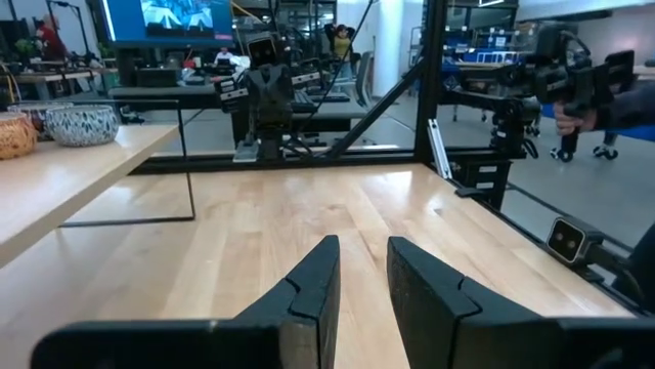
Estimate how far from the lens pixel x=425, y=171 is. Approximately 29 inches.
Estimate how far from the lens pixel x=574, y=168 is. Approximately 147 inches.
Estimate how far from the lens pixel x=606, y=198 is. Approximately 118 inches.
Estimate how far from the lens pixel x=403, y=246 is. Approximately 4 inches.
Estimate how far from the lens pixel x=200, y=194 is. Approximately 24 inches.
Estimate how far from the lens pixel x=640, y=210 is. Approximately 109 inches.
